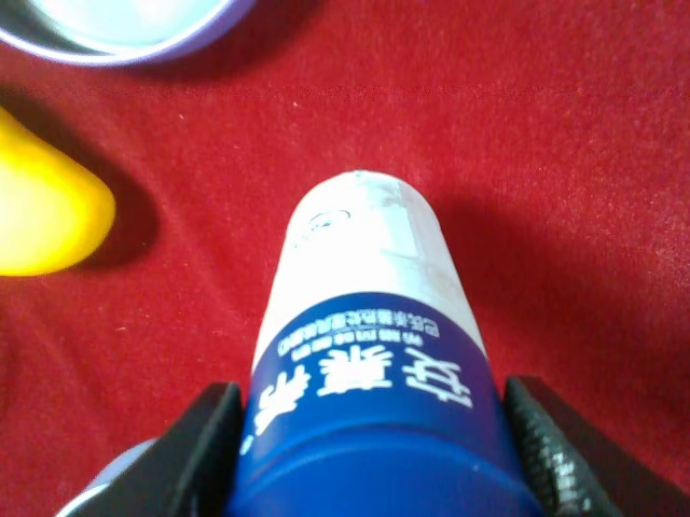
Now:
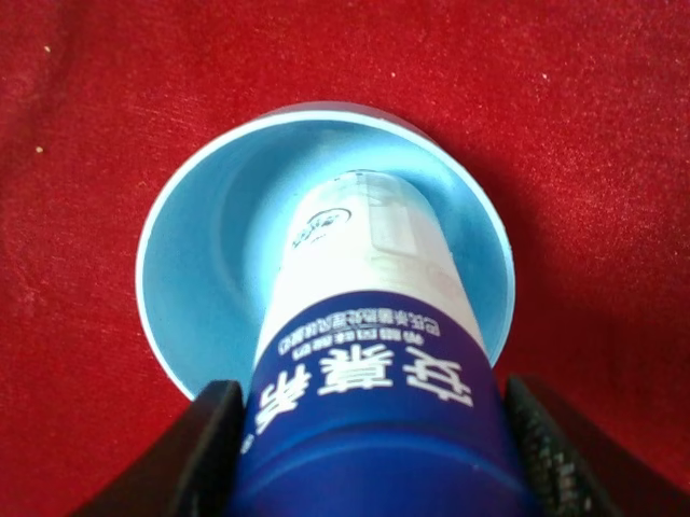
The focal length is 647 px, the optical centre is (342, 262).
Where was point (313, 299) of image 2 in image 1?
moved
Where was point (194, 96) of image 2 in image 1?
[93, 423]
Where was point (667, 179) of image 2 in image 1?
hidden
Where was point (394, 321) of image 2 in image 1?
moved
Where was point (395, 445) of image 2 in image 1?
moved
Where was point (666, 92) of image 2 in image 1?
hidden
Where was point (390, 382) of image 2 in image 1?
moved
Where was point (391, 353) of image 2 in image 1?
moved
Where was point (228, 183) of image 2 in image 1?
hidden
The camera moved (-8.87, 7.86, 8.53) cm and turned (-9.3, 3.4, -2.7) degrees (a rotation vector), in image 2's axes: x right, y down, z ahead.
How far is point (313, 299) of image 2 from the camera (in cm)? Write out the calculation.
Same point in image 1: it moved, so can't triangulate
Depth ~ 11.3 cm
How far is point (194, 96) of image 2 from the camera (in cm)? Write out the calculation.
Same point in image 1: (93, 423)
Lens distortion: small
Corrected for the turn = (93, 423) rotated by (9.3, -3.4, 2.7) degrees = (50, 305)
Shift in y = 305 - 96 = 209 px
Pixels from centre = 305 - 262 = 43 px
Depth = (focal length * move down - pixels from centre * move ahead) / shift = (647 * 7.86 - 43 * 8.53) / 209 = (5085.42 - 366.79) / 209 = 4718.63 / 209 = 22.6 cm
